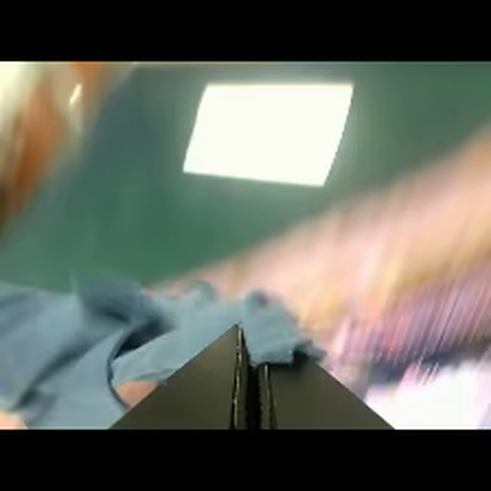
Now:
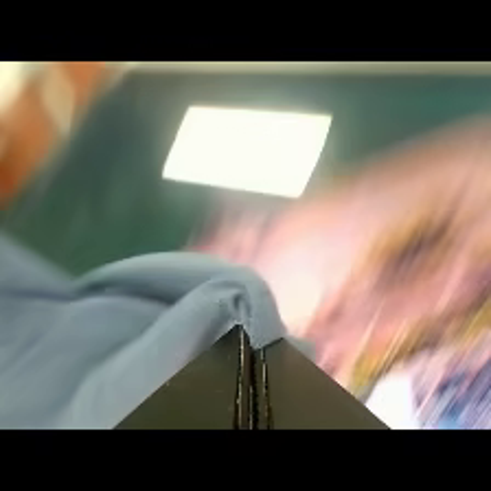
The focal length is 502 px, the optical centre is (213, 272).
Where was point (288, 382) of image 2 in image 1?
on the gripper
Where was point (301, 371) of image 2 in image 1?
on the gripper
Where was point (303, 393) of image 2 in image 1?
on the gripper
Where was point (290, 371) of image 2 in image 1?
on the gripper
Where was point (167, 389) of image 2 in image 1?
on the gripper
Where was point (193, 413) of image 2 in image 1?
on the gripper
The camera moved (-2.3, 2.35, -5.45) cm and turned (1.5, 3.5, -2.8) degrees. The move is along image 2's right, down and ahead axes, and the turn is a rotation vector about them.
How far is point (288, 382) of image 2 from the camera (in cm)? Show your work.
In image 1: it moves with the camera, so can't triangulate
Depth by eye: about 12.6 cm
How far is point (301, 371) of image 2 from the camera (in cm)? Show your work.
In image 1: it moves with the camera, so can't triangulate
Depth by eye: about 13.1 cm
